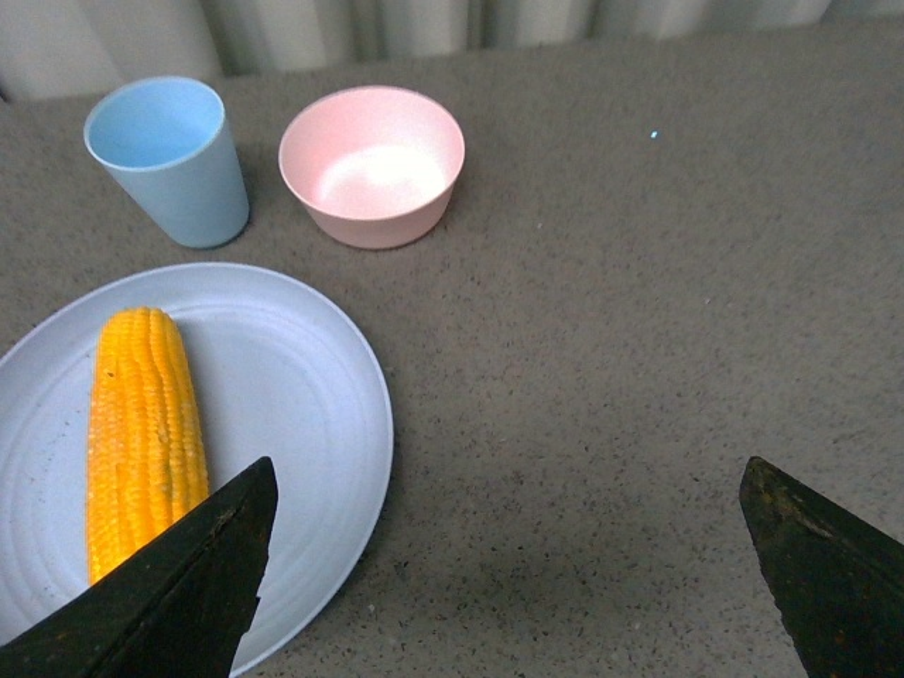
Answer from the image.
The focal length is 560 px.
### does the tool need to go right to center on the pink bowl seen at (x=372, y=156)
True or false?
False.

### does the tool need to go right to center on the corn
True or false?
False.

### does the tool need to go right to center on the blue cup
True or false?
False.

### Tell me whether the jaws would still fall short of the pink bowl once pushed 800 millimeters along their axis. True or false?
False.

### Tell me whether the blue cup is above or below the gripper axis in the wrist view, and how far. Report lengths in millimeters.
10 up

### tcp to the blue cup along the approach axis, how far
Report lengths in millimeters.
291

